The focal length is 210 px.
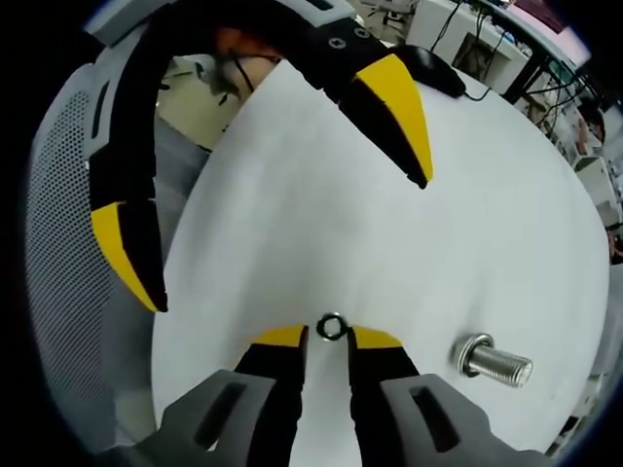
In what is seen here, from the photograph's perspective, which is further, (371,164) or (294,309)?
(371,164)

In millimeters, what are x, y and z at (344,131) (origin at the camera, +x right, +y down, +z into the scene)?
(20, -87, 152)

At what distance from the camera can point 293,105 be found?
6.31 inches

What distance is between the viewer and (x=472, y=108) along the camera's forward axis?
166mm

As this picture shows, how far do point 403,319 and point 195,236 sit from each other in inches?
6.29

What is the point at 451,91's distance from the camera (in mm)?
161

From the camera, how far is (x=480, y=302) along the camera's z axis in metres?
0.12

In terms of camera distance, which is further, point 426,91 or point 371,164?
point 426,91

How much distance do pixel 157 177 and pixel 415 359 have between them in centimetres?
24.4

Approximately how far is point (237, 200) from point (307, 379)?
0.443 ft

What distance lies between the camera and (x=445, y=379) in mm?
110

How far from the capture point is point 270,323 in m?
0.12

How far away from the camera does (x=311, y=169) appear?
0.14 meters

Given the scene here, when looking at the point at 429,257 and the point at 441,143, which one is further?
the point at 441,143

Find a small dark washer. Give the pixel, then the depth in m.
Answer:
[331, 326], 0.122 m

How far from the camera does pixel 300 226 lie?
13.6 cm

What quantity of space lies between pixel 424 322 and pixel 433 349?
2.4cm

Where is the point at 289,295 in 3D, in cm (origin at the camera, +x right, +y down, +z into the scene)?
(-1.9, 3.6, 12.7)
